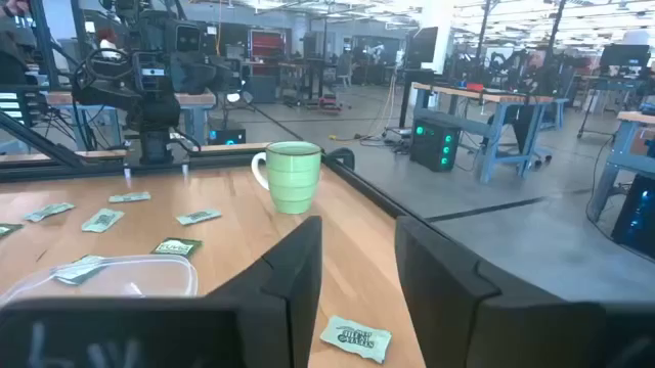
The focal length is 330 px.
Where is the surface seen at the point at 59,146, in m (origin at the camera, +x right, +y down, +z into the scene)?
(-0.519, -0.072, 0.639)

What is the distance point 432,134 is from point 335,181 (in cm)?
308.2

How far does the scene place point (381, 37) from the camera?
480.1 cm

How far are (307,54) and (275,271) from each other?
5064mm

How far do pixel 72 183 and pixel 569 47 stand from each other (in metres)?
4.99

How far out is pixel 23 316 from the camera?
0.03 meters

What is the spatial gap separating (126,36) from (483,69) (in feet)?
11.79

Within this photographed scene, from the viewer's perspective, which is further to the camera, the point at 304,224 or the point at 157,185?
the point at 157,185

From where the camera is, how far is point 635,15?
3710 mm

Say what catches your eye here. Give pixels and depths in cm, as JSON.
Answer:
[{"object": "packet", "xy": [357, 337], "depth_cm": 30.6}]

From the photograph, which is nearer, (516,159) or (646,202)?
(646,202)

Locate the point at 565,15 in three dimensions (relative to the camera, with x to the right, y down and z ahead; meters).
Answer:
(2.758, -1.940, 3.799)

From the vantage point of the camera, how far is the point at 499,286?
63mm

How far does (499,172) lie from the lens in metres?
3.66

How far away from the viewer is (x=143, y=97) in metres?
0.62

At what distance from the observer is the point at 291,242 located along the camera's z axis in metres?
0.08

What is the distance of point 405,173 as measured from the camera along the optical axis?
3.44 meters
